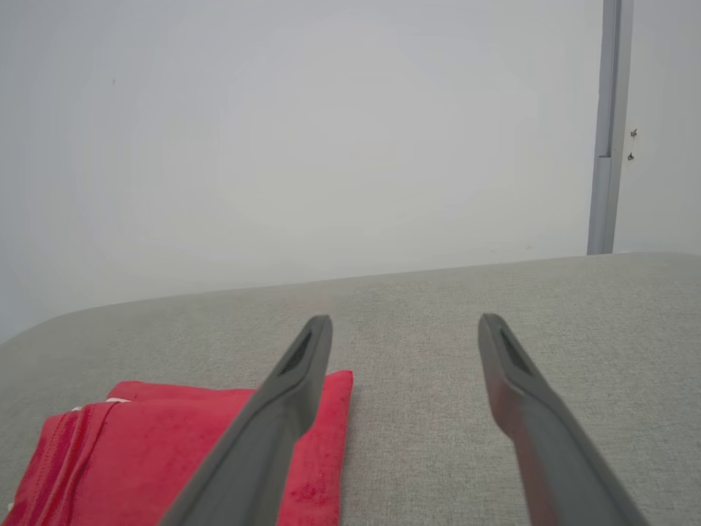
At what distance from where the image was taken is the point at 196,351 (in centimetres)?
39.8

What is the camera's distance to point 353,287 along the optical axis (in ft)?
1.566

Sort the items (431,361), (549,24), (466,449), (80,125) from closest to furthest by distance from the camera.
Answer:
(466,449), (431,361), (549,24), (80,125)

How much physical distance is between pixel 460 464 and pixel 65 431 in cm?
25.7

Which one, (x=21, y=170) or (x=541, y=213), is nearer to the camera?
(x=541, y=213)

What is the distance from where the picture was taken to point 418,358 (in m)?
0.302

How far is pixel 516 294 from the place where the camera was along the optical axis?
0.371 meters

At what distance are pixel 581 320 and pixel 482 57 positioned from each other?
16.87 inches

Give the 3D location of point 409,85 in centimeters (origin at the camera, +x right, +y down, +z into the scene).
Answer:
(9.3, -27.4, 57.4)

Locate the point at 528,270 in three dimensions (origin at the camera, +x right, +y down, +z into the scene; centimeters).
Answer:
(21.9, 0.8, 42.4)

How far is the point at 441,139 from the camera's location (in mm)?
594

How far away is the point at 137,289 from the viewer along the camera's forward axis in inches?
32.81

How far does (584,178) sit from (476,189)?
0.177 meters

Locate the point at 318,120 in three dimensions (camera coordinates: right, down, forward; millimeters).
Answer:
(-51, -232, 622)

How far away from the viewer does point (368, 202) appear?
66.0 centimetres

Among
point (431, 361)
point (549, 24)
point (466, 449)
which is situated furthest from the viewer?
point (549, 24)

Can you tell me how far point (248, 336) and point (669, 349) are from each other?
392 millimetres

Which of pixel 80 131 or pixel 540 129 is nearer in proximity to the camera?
pixel 540 129

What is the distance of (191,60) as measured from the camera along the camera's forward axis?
62.3 centimetres

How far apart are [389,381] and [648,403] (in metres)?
0.183

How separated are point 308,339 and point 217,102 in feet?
2.124

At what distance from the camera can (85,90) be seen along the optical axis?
67.5 centimetres

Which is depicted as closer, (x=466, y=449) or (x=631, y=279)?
(x=466, y=449)
